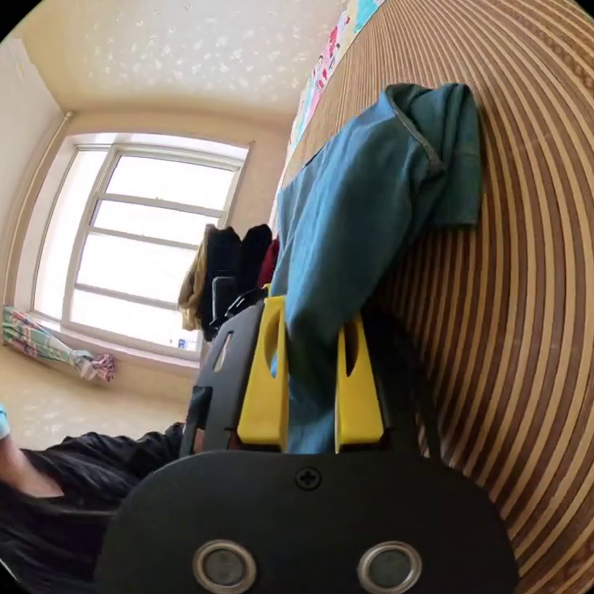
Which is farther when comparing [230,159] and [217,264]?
[230,159]

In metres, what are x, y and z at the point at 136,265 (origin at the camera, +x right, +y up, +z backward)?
(-1.268, 0.254, -1.528)

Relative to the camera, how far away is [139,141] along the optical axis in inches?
55.17

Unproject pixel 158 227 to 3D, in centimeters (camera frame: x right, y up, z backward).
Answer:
(-110.2, 55.2, -156.5)

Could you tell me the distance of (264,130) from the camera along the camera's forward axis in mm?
1521

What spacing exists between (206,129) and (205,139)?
119 mm

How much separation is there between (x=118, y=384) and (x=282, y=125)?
235.5 centimetres

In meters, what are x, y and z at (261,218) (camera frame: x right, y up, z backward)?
(-0.262, 0.572, -1.595)

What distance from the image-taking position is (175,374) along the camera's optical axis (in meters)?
1.475

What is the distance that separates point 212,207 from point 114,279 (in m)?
0.990

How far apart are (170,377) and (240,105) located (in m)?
2.092

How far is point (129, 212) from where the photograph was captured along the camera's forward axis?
4.925 feet

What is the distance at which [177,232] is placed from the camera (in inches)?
63.18

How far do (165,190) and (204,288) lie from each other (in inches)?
60.58

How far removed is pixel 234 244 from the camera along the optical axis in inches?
24.26

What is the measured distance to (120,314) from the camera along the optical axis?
1480 millimetres

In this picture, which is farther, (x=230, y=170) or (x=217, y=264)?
(x=230, y=170)

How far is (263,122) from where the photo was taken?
1493 millimetres

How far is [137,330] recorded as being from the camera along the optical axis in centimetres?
151.5

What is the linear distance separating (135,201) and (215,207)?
698 mm
